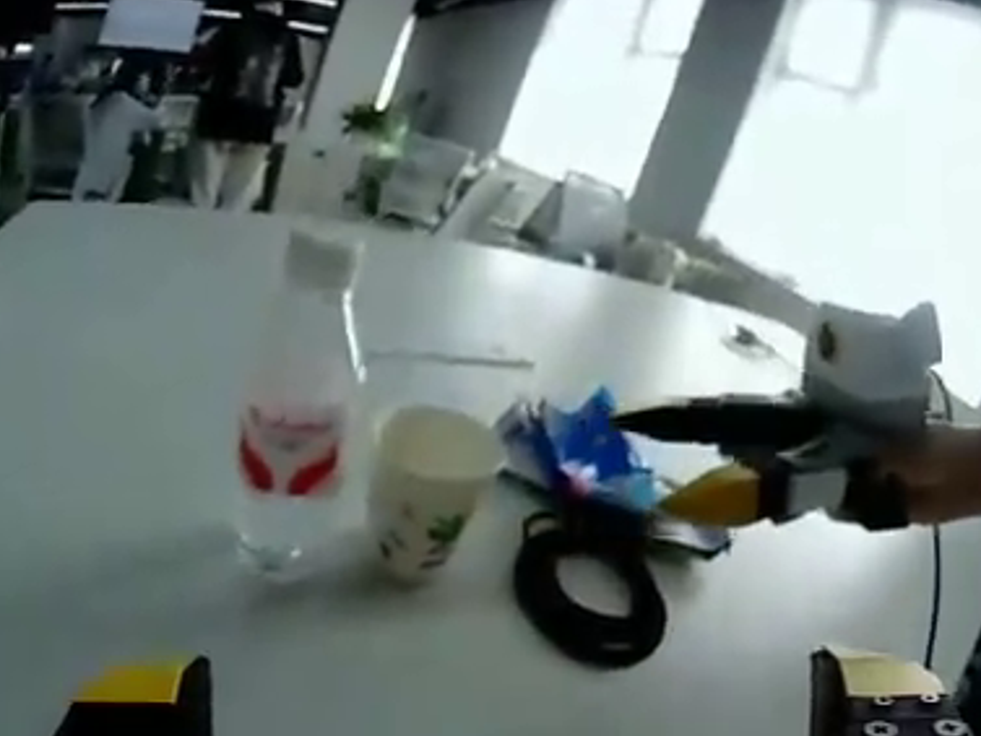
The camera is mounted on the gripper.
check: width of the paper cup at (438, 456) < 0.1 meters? Yes
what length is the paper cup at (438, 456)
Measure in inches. Approx. 3.7 inches
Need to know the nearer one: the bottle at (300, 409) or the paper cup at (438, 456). The bottle
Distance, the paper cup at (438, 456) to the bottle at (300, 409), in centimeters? Approx. 11.6 centimeters
